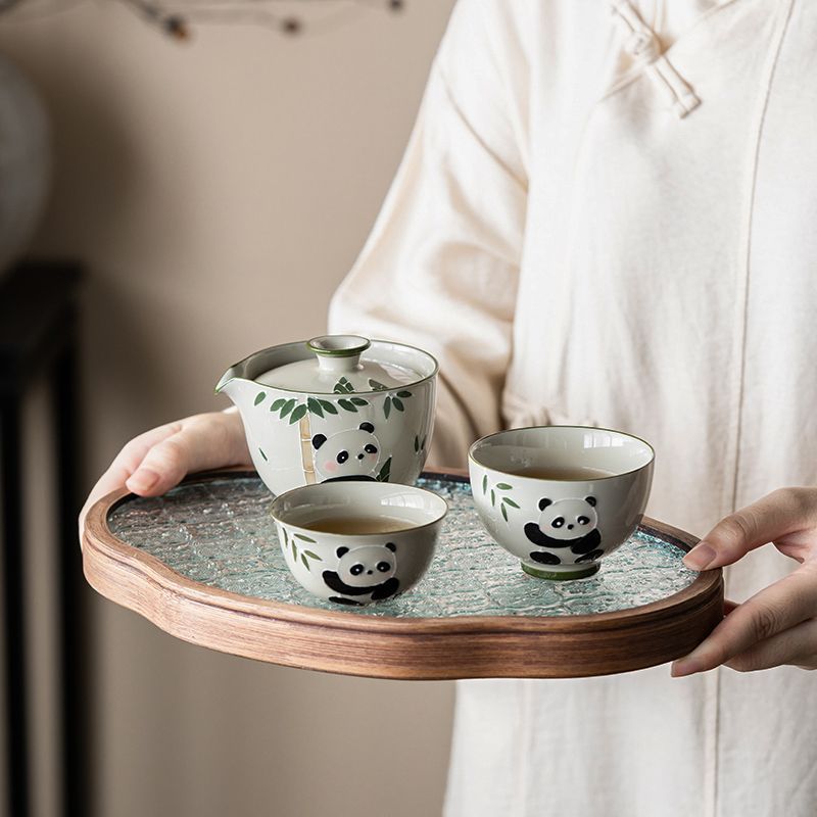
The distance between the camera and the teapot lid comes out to 34.6 inches.
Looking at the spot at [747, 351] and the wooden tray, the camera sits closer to the wooden tray.
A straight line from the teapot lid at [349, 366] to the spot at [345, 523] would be 3.6 inches long.
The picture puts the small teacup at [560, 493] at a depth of 31.6 inches.
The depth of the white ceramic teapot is 33.4 inches.
